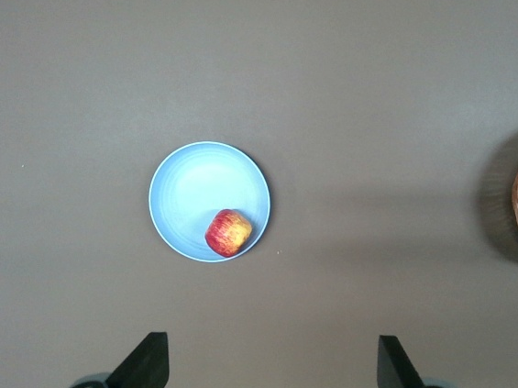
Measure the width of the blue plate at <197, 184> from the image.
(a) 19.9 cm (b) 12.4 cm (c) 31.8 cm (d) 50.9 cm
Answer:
a
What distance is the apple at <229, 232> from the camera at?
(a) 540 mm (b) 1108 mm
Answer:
a
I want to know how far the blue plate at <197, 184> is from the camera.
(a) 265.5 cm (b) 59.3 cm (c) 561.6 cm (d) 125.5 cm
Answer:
b
